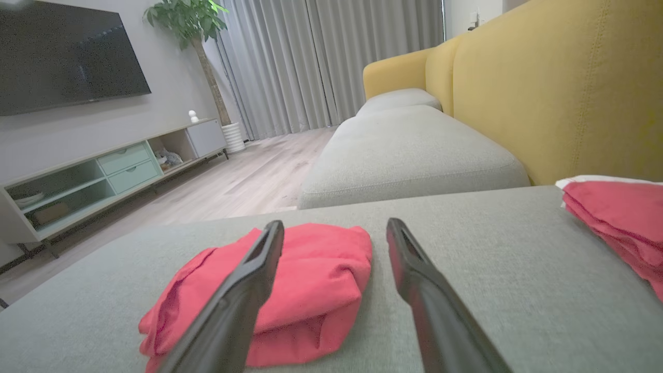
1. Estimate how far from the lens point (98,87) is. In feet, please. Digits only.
6.5
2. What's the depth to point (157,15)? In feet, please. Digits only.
8.3
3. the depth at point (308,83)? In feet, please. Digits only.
11.3
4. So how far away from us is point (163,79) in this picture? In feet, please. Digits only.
8.7
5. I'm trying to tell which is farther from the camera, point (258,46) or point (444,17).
point (258,46)
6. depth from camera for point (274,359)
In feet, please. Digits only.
0.6
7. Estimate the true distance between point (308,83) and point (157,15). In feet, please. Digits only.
5.8
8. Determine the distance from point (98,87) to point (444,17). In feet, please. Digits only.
11.2
